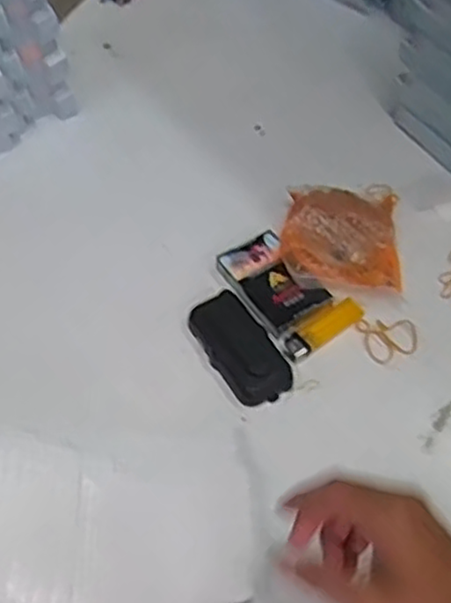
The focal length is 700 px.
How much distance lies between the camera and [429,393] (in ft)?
1.887

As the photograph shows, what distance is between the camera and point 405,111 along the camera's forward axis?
74.2 cm

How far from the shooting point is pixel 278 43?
84.0 centimetres

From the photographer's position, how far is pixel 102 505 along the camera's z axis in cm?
50.8

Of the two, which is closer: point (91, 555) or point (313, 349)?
point (91, 555)

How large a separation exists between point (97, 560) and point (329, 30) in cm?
62.3

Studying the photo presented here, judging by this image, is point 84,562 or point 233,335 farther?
point 233,335

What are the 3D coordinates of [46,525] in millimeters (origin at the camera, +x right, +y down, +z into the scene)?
(-128, 160, 494)

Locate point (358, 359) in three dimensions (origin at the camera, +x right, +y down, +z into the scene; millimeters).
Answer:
(114, 50, 597)

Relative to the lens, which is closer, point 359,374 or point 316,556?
point 316,556

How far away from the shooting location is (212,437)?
54.4 centimetres

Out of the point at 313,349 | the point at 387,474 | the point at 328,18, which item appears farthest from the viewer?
the point at 328,18

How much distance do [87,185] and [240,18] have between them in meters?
0.326

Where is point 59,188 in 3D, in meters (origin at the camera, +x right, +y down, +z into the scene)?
(-0.165, -0.111, 0.707)

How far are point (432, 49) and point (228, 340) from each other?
33.5cm

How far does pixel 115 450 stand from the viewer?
21.05 inches

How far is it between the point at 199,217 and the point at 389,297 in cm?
19.8

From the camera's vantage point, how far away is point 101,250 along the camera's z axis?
653mm

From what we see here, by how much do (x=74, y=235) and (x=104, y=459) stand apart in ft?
0.753

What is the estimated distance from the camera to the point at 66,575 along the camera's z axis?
1.568ft

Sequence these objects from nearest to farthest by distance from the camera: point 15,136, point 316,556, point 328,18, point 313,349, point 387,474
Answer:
point 316,556, point 387,474, point 313,349, point 15,136, point 328,18

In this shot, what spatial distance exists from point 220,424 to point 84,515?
124 millimetres

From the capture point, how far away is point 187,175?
2.350ft
